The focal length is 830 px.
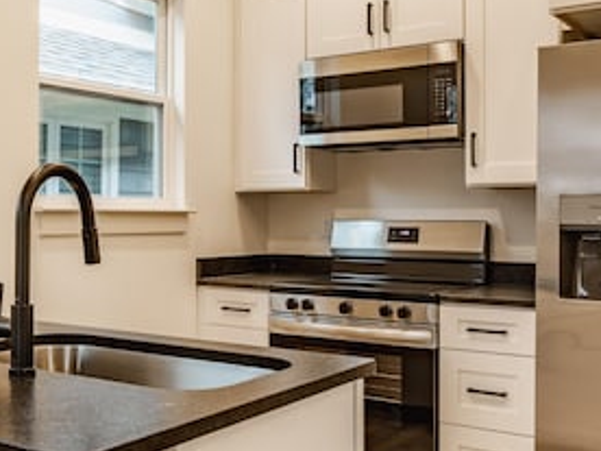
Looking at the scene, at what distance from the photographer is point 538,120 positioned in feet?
9.17

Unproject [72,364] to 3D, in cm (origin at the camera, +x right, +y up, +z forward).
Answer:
(-58, -36, 207)

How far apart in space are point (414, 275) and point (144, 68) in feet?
4.85

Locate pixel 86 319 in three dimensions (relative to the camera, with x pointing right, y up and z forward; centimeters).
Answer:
(-83, -36, 315)

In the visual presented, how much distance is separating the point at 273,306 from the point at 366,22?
1.26 metres

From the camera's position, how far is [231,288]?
3.61 metres

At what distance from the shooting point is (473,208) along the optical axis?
3.65 meters

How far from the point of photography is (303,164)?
3.73 metres

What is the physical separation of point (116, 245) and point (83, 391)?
192 centimetres

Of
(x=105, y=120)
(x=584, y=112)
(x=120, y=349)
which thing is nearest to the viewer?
(x=120, y=349)

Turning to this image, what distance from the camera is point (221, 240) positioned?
12.7 ft

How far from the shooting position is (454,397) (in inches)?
123

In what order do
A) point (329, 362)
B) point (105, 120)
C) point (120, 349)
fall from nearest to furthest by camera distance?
point (329, 362), point (120, 349), point (105, 120)

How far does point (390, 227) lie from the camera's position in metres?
3.75

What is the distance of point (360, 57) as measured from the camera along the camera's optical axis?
3.52 metres

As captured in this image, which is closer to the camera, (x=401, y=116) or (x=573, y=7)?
(x=573, y=7)

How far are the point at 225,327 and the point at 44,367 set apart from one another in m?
1.61

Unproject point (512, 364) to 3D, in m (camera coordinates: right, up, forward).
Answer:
(0.74, -0.49, 3.02)

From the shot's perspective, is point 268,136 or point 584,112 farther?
point 268,136

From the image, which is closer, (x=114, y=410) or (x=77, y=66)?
(x=114, y=410)

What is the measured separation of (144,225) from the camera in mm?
3394

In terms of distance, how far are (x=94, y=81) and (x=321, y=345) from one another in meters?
1.40

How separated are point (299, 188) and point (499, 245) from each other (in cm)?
89
